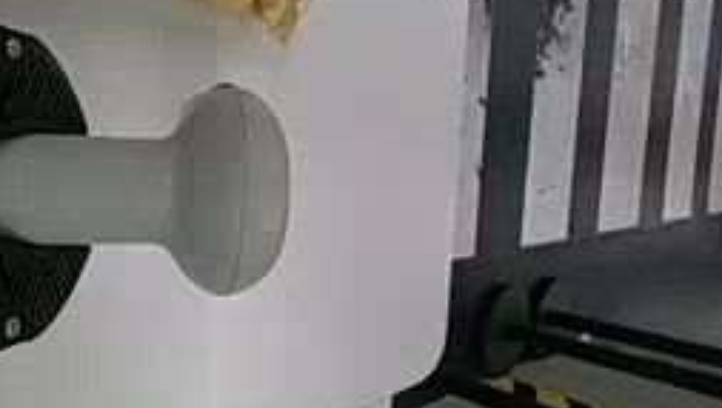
Can you tell how far point (121, 32) is from the camera? Answer in metres. 0.29 m from the camera.
Please tell me the depth of point (583, 289) as seen from the camera. Answer in metres. Roughly 2.87 m from the viewpoint.
How far does point (694, 7) lie from the point of view of this shot? Answer in metres. Estimated at 3.65 m.
Checking: how far is point (552, 181) from my camera right now? Answer in metres. 2.50 m.
